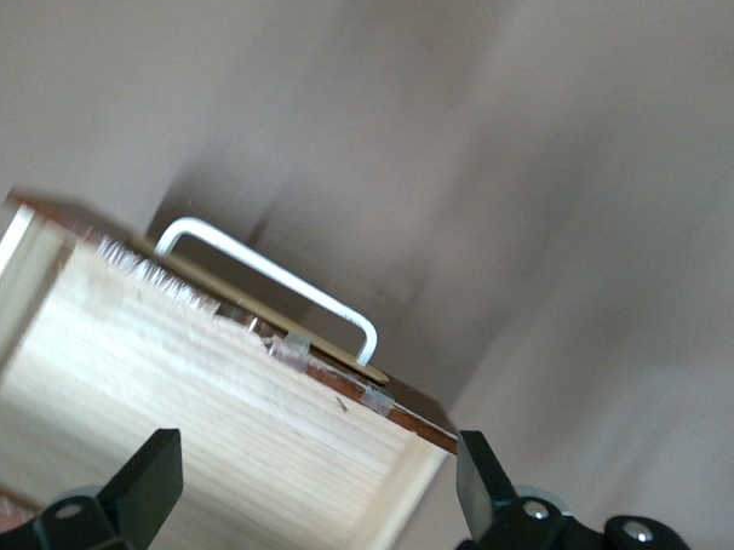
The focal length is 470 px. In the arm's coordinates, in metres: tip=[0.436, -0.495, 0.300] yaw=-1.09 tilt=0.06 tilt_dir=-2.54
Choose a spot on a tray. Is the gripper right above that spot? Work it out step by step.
Tray: at (201, 381)
Spot straight below the gripper: (337, 281)
Error right in the image ≈ -0.104 m
Error up in the image ≈ -0.054 m
Image right, in the arm's axes = (cos(yaw), sin(yaw)) = (cos(-1.09), sin(-1.09)) = (0.462, -0.887)
Image up, in the arm's axes = (-sin(yaw), cos(yaw)) = (0.887, 0.462)
Move = error right × image right + error up × image up = -0.104 × (0.462, -0.887) + (-0.054) × (0.887, 0.462) = (-0.096, 0.067) m
New position = tip + move = (0.436, -0.495) + (-0.096, 0.067) = (0.340, -0.428) m
Length of the move = √((-0.096)² + 0.067²) = 0.117 m
Lined up (within 0.02 m)? 0.117 ≥ 0.02, so no
